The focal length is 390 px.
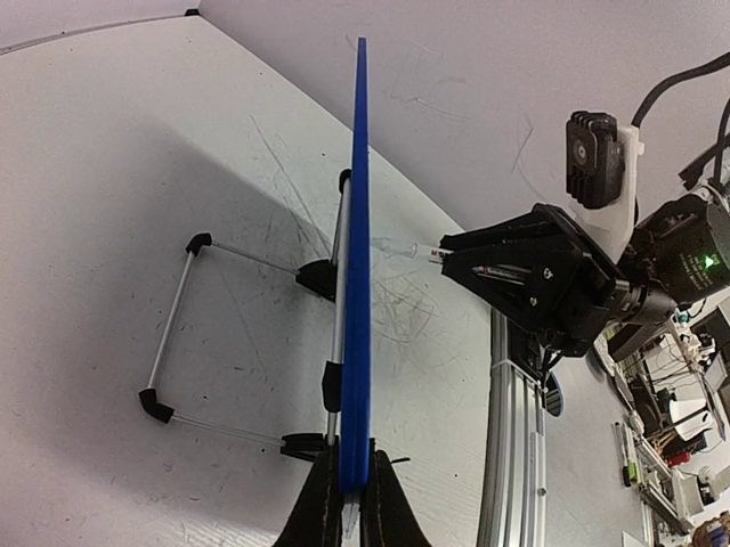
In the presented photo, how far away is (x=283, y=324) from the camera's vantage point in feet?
1.056

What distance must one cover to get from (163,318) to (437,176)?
1.774ft

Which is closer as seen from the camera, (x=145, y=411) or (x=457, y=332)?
(x=145, y=411)

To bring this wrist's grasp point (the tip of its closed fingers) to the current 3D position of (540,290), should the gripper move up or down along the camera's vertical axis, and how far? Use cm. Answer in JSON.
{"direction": "up", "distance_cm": 3.7}

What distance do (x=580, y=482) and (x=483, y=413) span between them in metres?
0.256

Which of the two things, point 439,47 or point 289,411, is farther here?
point 439,47

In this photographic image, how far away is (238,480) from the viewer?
0.221 m

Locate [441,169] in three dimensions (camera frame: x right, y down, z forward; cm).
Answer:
(15.3, -17.2, 66.0)

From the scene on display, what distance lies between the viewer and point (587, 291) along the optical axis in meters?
0.208

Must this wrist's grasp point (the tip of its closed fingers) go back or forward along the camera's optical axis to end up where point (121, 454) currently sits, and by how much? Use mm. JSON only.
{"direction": "forward", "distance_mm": 90}

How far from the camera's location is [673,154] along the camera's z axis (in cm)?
51.2

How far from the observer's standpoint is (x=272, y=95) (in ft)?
1.788

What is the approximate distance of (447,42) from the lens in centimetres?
53.7

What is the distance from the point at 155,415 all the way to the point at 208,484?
0.181 ft

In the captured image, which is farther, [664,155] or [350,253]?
[664,155]

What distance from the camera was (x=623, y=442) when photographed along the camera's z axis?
65.1 centimetres

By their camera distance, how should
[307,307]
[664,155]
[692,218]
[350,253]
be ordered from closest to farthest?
[350,253]
[692,218]
[307,307]
[664,155]

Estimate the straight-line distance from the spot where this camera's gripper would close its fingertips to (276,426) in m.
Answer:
0.189

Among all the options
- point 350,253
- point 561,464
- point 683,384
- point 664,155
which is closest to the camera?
point 350,253

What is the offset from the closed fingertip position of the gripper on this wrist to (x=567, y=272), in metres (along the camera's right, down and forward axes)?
(0.127, -0.048, 0.115)

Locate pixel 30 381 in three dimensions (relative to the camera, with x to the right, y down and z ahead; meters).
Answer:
(-0.195, 0.069, 0.169)

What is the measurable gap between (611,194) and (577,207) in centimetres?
2.9

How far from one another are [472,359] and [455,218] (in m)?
0.322

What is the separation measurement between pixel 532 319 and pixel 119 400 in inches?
10.52

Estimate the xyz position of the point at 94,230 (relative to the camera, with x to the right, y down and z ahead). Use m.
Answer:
(-0.201, -0.027, 0.252)

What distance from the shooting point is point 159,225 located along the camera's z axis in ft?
0.971

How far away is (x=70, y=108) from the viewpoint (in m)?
0.292
